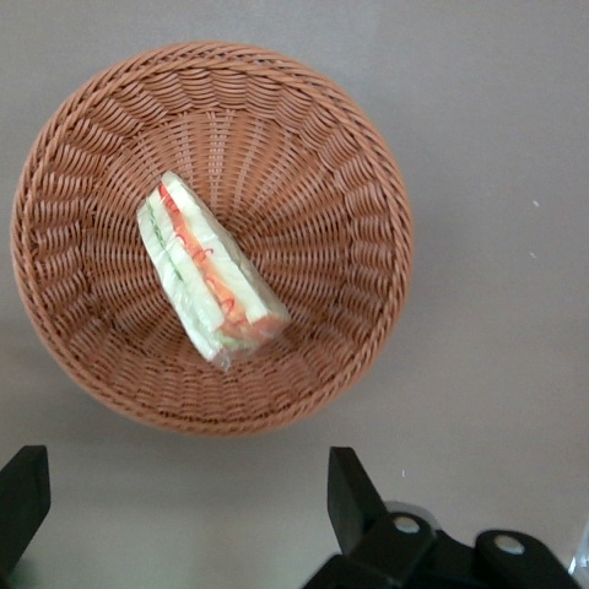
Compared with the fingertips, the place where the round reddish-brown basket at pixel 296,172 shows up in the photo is higher.
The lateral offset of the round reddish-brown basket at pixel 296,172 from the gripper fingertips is 66 mm right.
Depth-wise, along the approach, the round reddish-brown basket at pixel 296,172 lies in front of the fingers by 224 mm.
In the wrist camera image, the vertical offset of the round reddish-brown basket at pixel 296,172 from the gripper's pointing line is 116 mm up.
